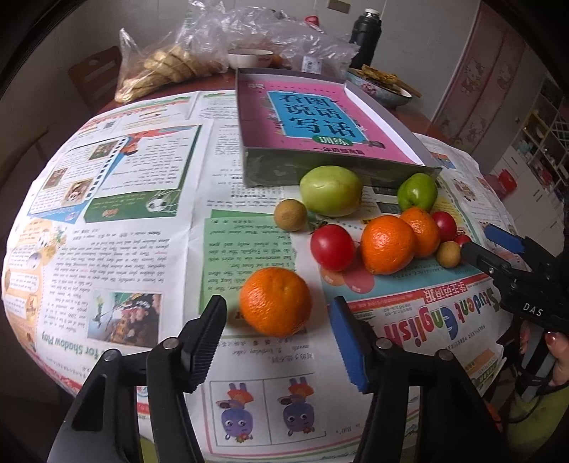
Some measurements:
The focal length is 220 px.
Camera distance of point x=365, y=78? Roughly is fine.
Along the camera's viewing axis, point x=365, y=78 is 15 inches out.
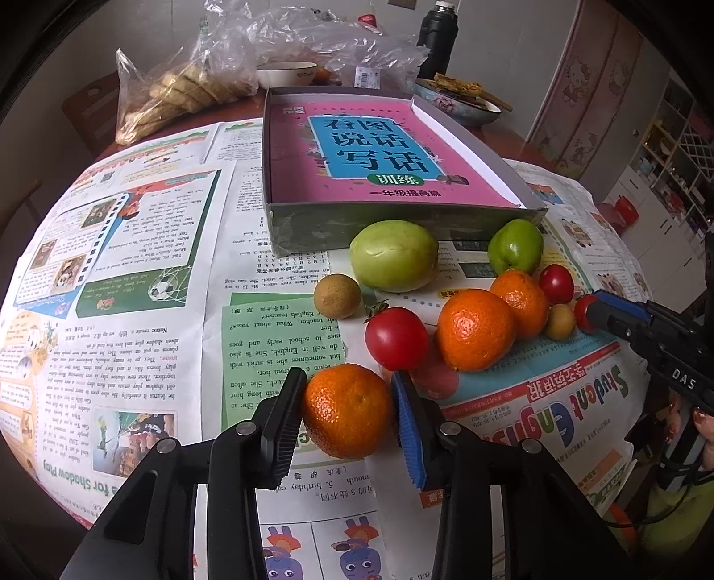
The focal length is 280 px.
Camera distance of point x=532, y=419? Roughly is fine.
Along the camera's viewing axis, point x=532, y=419 is 5 inches out.
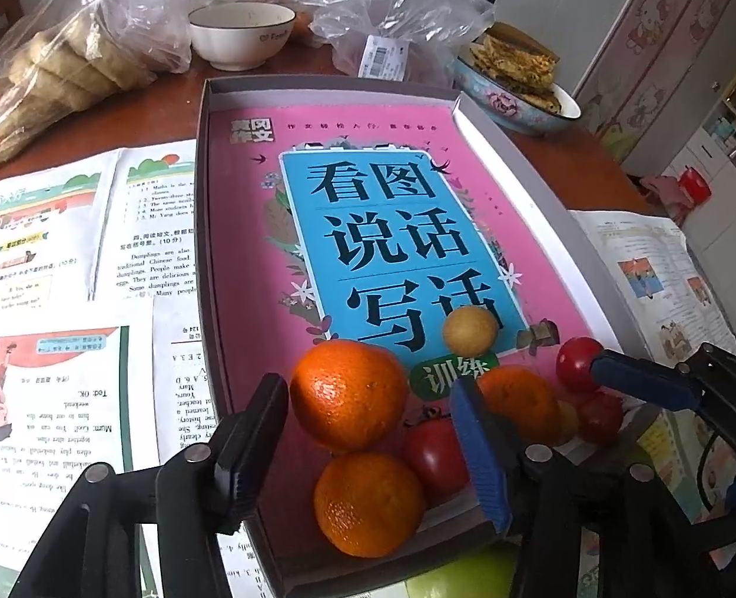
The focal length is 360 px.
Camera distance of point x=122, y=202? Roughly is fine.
Along the camera's viewing axis, point x=122, y=202 is 7 inches out.
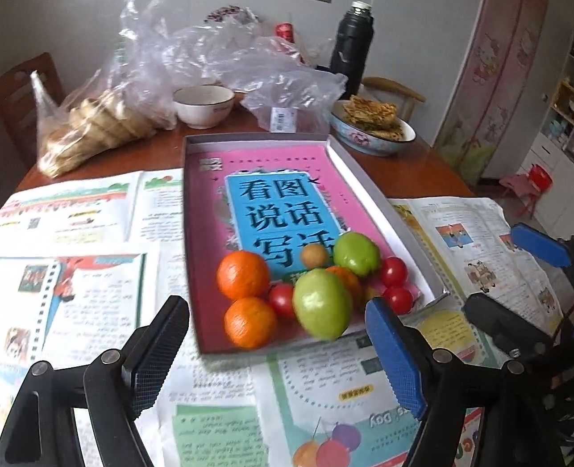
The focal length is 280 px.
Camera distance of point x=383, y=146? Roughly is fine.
Along the camera's viewing axis, point x=383, y=146 is 18 inches out.
